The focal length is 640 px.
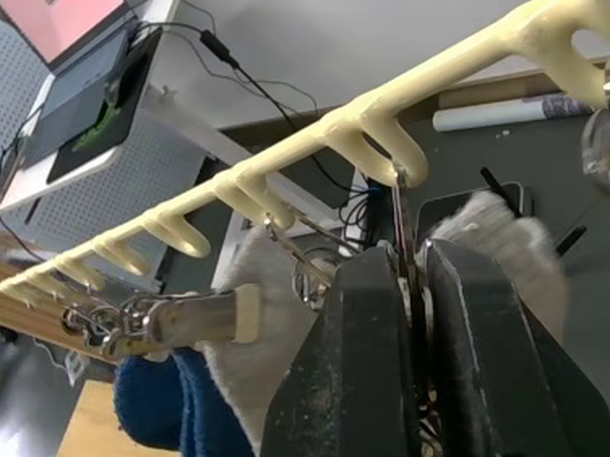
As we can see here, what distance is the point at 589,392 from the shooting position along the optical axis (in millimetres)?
67

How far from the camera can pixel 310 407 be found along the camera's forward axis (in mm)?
67

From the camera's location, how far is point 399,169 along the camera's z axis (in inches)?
4.47

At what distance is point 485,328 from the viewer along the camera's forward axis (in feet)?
0.237

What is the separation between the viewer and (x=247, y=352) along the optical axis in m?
0.130

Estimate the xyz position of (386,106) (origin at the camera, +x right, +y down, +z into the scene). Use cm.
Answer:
(1.4, -2.1, 10.9)

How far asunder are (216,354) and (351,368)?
0.215 feet

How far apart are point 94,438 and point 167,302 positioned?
1.858 ft

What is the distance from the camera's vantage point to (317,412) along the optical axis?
0.066 meters

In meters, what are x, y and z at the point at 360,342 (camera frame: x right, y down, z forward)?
(0.006, 0.013, 0.072)

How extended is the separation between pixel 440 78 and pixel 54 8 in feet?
4.284

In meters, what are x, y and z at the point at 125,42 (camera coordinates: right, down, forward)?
(-0.316, -0.329, 1.133)

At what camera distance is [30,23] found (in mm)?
1296

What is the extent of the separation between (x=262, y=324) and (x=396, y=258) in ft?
0.135

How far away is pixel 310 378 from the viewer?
7.1cm

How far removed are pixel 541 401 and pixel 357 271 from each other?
0.030 m

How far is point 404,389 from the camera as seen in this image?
67 millimetres

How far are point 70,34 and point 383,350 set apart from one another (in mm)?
1338
